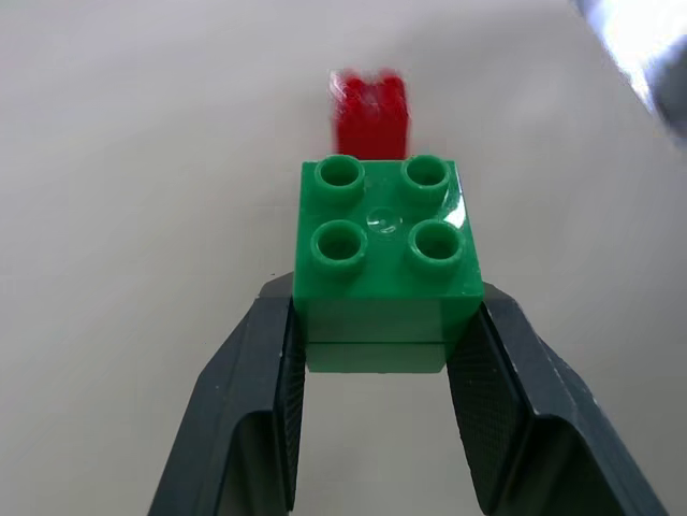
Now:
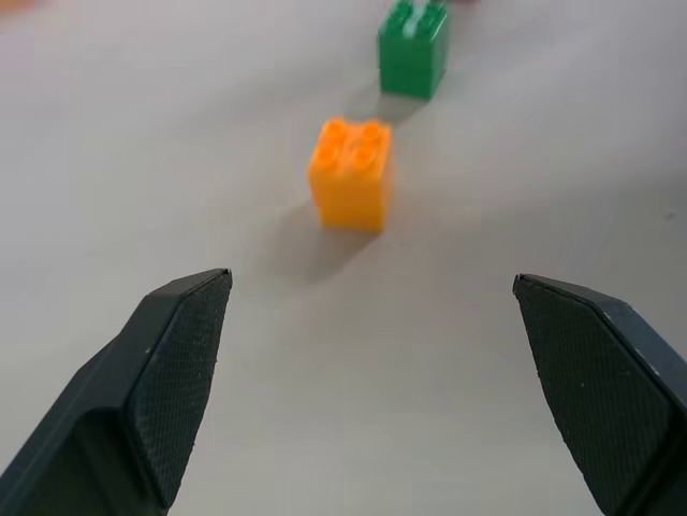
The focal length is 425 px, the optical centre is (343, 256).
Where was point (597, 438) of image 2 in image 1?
on the gripper
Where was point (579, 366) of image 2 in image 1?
on the gripper
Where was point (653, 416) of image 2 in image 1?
on the gripper
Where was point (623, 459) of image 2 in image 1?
on the gripper
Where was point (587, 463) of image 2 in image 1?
on the gripper
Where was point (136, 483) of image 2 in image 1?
on the gripper
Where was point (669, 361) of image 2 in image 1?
on the gripper
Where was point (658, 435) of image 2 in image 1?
on the gripper
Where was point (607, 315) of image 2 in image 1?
on the gripper
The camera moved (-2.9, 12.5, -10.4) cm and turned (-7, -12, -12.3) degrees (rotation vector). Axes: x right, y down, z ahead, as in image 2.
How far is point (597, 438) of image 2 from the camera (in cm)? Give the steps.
In image 1: it moves with the camera, so can't triangulate
Estimated depth ≈ 7.2 cm
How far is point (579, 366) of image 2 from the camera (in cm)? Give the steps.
In image 1: it moves with the camera, so can't triangulate
Estimated depth ≈ 7.7 cm
